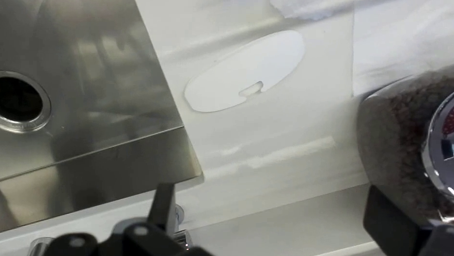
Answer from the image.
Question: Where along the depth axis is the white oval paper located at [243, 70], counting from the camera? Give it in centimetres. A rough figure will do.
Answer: approximately 41 cm

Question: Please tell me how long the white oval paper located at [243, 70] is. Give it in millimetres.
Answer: approximately 149 mm

